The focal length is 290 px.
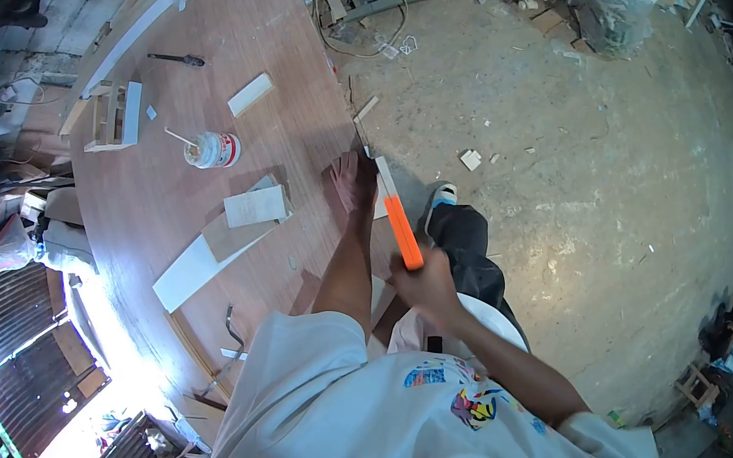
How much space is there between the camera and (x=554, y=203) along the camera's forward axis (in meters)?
1.248

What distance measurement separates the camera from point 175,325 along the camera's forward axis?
0.793 m

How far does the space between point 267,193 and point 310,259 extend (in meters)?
0.180

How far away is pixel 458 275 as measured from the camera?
1.557 feet

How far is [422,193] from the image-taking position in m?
1.345

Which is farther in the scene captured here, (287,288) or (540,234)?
(540,234)

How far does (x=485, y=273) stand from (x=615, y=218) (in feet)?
4.531

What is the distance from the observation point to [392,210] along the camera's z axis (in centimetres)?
40.0

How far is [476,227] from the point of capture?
2.377 feet

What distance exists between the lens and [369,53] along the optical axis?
1249 mm

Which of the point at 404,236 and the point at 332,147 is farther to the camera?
the point at 332,147

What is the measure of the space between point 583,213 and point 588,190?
0.426 ft

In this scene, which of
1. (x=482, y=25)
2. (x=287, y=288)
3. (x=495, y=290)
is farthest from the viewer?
(x=482, y=25)

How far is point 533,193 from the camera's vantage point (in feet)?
4.125

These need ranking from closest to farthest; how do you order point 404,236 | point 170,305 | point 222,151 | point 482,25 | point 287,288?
point 404,236 < point 222,151 < point 287,288 < point 170,305 < point 482,25

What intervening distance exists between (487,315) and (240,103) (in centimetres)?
69.1

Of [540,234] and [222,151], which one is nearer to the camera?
[222,151]

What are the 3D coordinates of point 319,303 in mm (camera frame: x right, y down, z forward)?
(-57, 88, 340)

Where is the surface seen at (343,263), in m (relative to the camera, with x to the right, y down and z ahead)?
(-0.032, 0.048, 0.403)

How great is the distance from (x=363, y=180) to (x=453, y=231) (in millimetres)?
383

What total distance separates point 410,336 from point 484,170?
3.487 feet

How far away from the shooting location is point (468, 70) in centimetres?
120.2

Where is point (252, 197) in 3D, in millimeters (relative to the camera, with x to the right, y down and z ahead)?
(-249, -68, 606)
